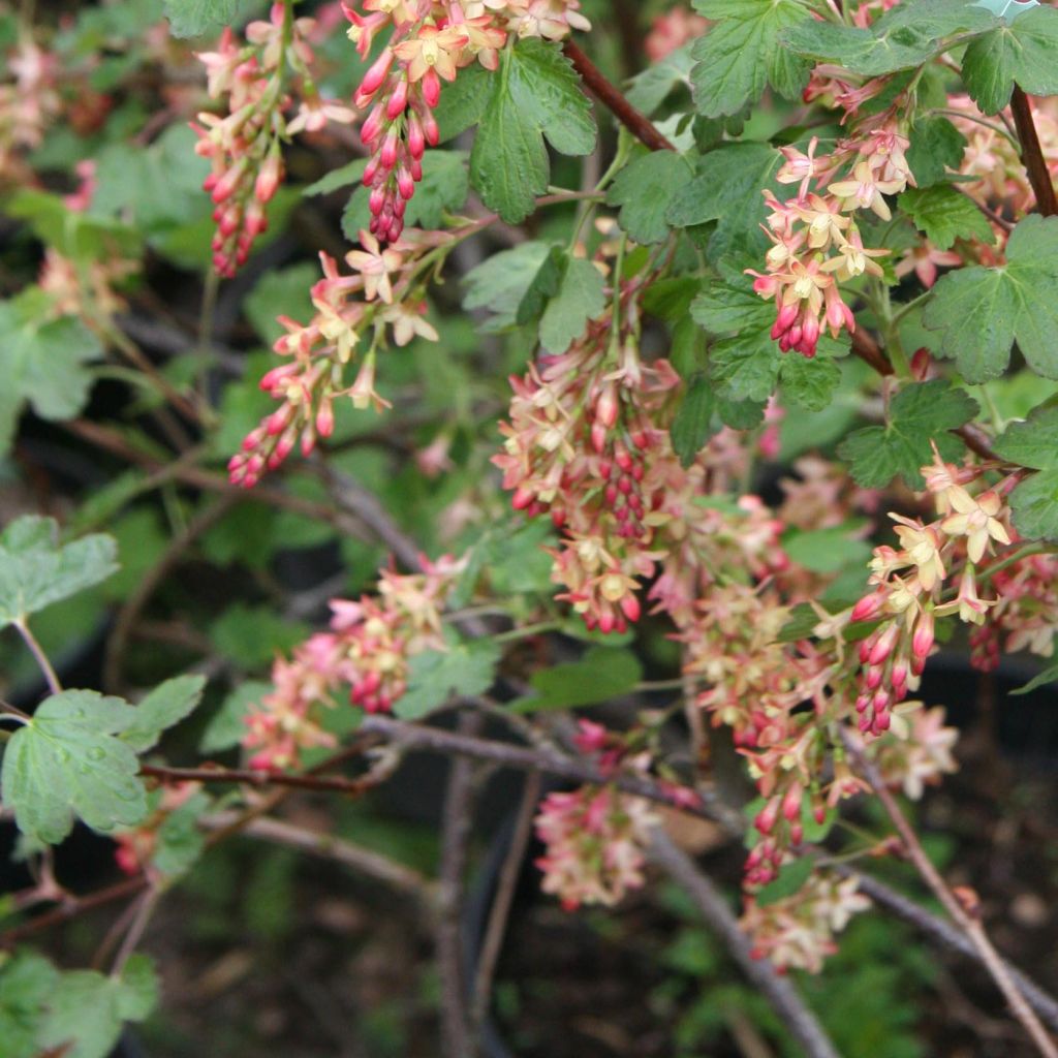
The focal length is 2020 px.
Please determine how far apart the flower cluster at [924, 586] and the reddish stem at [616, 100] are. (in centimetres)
10.6 cm
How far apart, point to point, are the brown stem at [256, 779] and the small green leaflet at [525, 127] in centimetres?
17.3 cm
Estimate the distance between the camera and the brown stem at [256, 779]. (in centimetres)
45.5 cm
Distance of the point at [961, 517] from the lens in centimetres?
34.8 cm
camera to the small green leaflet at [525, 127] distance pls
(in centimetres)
35.4 cm
